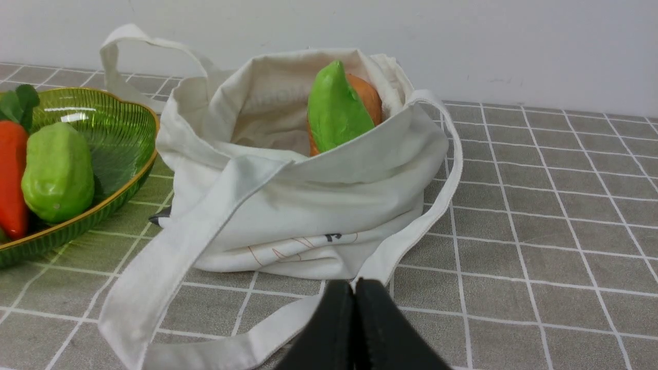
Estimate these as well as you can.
Input: Identify whichever of the point at <200, 321> and the point at <99, 119> lies farther from the camera.
Output: My answer is the point at <99, 119>.
Input: If you stretched a string from the point at <121, 256> straight to the point at <484, 148>, how long would it be? In cm, please.
Output: Best guess: 35.0 cm.
Input: The point at <131, 127> and the point at <57, 67>: which one is nearer to the camera?
Output: The closer one is the point at <131, 127>.
Input: Compute the depth of the point at <509, 291> in camera coordinates. In cm, please.
Output: 32.0 cm from the camera.
